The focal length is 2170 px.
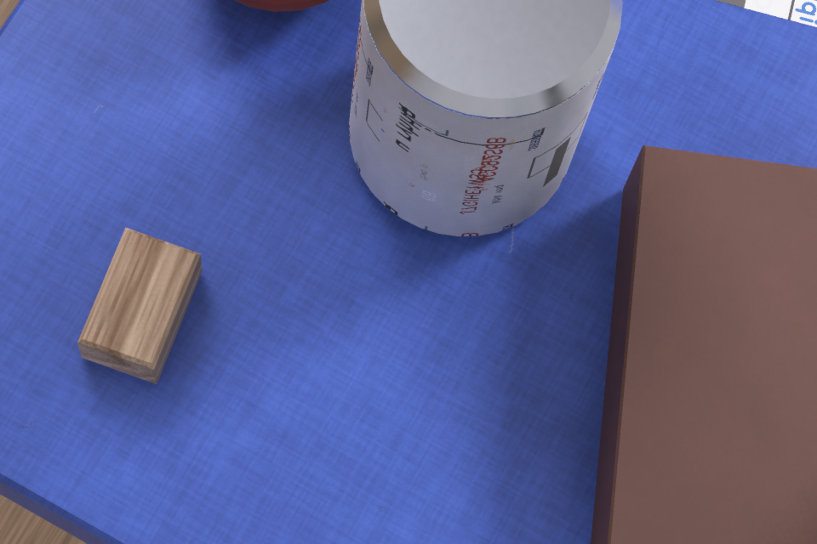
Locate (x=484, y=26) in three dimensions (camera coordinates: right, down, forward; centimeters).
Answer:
(2.1, -6.9, 61.0)

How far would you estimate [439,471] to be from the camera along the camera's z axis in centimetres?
68.2

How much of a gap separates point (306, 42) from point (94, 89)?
0.236ft

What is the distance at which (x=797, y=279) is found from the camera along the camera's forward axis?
26.24 inches

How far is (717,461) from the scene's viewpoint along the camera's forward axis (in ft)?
2.121

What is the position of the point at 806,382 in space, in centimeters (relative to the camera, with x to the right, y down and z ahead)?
(12.0, 3.3, 65.6)

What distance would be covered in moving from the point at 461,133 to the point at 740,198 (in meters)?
0.104

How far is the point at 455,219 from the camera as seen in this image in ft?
2.254

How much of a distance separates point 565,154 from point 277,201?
0.100 m

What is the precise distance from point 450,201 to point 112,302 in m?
0.109

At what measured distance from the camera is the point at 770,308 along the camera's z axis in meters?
0.663

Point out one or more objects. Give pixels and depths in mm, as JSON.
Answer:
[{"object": "block", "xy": [140, 305], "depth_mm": 672}]

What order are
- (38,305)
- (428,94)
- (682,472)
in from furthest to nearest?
1. (38,305)
2. (682,472)
3. (428,94)

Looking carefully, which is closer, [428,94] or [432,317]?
[428,94]

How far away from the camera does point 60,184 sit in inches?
27.70

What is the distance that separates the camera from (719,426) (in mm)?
650

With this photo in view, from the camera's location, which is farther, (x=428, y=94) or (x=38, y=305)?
(x=38, y=305)

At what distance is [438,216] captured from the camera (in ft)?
2.253
